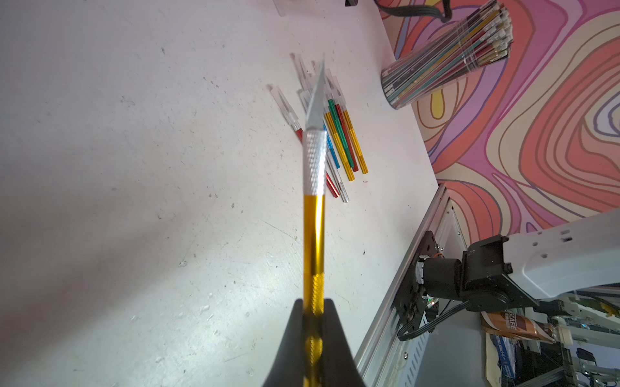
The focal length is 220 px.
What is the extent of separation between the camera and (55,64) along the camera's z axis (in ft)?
0.422

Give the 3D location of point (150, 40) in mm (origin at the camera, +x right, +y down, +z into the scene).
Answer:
(-123, -108, 166)

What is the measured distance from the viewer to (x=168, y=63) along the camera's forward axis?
0.172 metres

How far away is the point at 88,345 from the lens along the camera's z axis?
0.120 m

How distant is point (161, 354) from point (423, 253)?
0.410 meters

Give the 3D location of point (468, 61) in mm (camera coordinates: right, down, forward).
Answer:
(250, -191, 342)

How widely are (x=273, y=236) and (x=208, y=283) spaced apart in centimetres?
6.6

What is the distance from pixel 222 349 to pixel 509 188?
0.653 meters

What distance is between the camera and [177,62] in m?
0.176

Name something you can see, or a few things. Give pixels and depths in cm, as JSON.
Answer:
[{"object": "gold carving knife", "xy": [313, 234], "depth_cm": 7.8}]

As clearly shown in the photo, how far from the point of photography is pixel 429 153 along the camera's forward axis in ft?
1.946

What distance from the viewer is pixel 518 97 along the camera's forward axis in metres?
0.440

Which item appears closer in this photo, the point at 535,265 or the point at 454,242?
the point at 535,265

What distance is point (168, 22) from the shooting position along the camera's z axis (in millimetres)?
177

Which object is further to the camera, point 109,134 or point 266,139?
point 266,139

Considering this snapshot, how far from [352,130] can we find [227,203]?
21.1 cm

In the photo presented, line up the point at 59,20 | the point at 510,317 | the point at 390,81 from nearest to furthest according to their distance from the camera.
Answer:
the point at 59,20 < the point at 390,81 < the point at 510,317

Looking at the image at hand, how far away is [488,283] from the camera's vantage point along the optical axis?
29.3 cm
